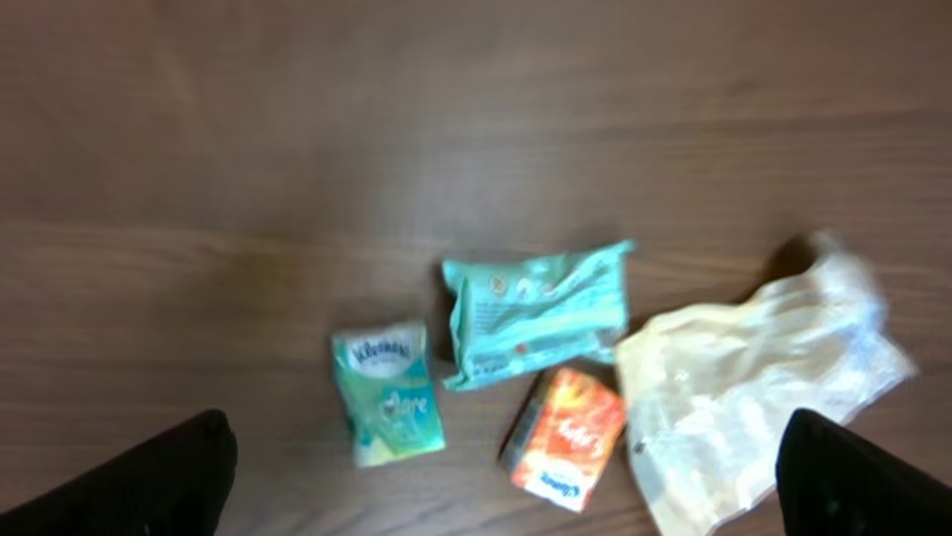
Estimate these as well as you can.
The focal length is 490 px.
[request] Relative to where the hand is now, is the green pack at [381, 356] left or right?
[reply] Left.
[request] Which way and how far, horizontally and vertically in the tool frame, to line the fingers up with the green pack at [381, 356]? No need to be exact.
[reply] The gripper should go 5 cm to the left and 8 cm down.
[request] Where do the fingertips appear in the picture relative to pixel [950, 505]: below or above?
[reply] In the picture, the fingertips are above pixel [950, 505].
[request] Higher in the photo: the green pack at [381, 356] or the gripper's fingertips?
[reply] The green pack at [381, 356] is higher in the photo.
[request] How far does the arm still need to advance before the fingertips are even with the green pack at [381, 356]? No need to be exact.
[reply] About 14 cm, forward only.
